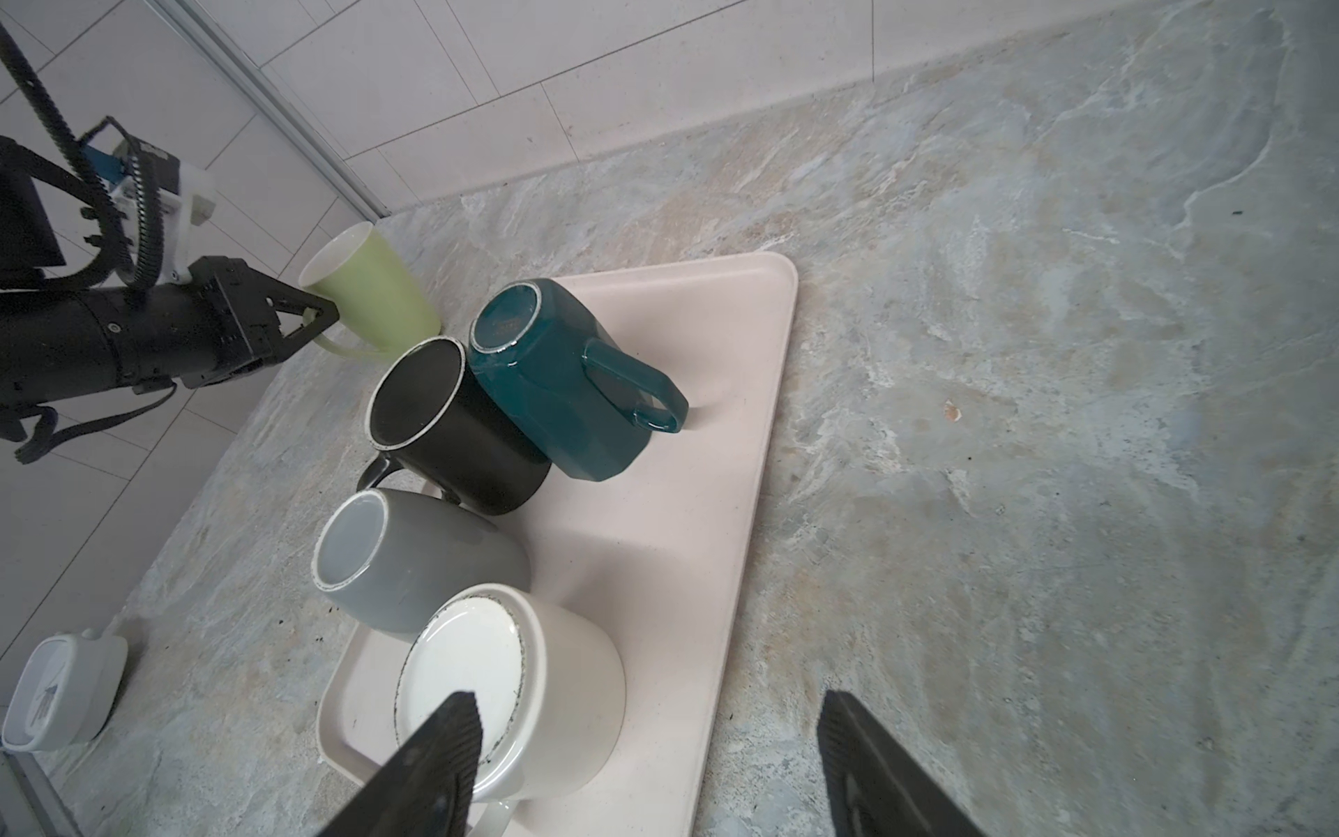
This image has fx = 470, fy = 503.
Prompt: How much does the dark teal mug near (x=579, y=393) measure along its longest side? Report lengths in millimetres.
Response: 128 mm

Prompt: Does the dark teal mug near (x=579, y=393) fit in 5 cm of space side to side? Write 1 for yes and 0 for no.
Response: 0

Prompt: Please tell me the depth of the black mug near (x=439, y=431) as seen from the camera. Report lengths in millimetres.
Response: 279 mm

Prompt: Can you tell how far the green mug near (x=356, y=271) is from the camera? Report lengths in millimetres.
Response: 424 mm

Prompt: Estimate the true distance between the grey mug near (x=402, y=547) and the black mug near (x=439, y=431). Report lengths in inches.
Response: 2.6 in

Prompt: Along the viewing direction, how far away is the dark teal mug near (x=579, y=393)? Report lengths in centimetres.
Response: 27.0 cm

